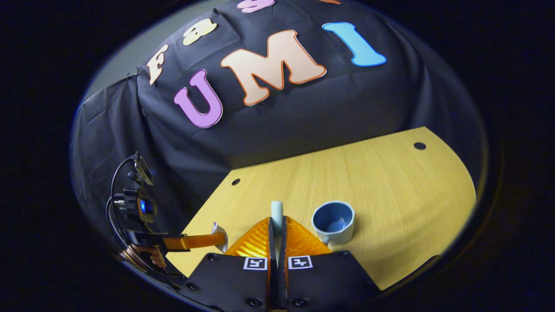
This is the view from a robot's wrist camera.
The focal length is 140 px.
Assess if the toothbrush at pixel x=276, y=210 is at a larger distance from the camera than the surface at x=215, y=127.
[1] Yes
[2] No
2
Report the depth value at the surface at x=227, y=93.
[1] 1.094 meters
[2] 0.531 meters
2
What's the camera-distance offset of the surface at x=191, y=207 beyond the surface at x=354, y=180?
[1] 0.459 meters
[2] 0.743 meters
1
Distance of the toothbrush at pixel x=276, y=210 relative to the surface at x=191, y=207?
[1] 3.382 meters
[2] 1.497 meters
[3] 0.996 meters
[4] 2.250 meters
3
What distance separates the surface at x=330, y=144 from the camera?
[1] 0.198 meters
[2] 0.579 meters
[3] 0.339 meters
2
